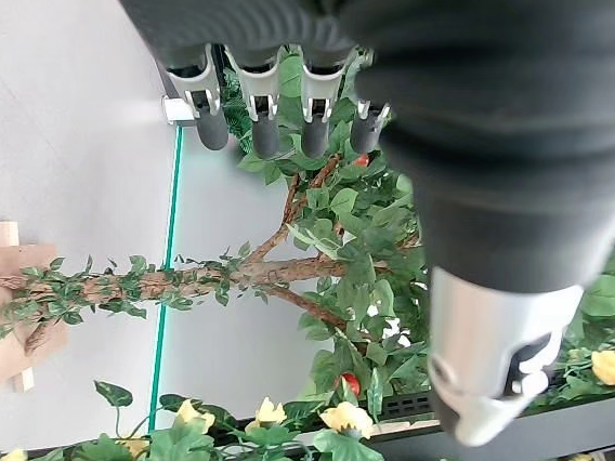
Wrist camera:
- which is nearer, the spot at x=416, y=160 or the spot at x=356, y=346
Answer in a sentence.
- I'd say the spot at x=416, y=160.
- How much more distant than the spot at x=326, y=41 is the spot at x=7, y=333? I need it in cm. A rough figure will do. Tell me briefly.
- Just about 62cm.
- Guess how far the spot at x=57, y=293 is from the lens. I need it in cm. A rough figure will do. Tell me briefly.
- Estimated at 73cm.
- Give the depth of the spot at x=9, y=321 relative to the camera. I need it in cm. A rough figure will do. Tell me briefly.
- About 70cm.
- Checking: how far is the spot at x=365, y=259 from my camera right now? I need it in cm. A rough figure will do. Tell me briefly.
- Maybe 61cm.
